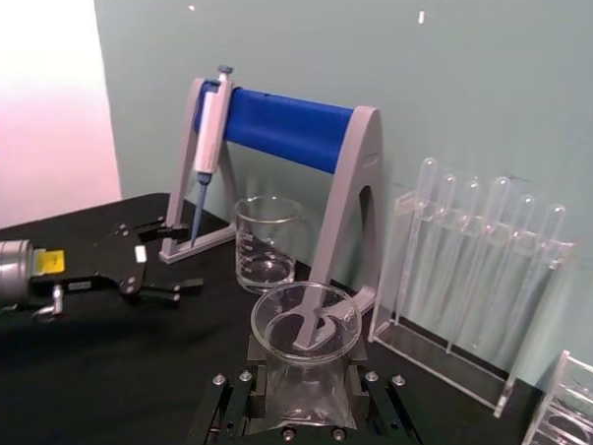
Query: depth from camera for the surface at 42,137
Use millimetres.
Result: Its depth is about 891 mm.
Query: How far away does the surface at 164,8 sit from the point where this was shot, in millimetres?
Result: About 697 mm from the camera.
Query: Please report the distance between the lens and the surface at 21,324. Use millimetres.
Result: The camera is 450 mm from the surface at 21,324.
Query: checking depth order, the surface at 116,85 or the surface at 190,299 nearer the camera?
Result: The surface at 190,299 is nearer the lens.
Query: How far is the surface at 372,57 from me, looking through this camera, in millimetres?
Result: Looks like 452 mm.
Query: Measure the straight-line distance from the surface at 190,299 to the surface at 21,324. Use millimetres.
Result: Just about 198 mm.
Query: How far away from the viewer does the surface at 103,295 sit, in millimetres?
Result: Somewhere near 510 mm.
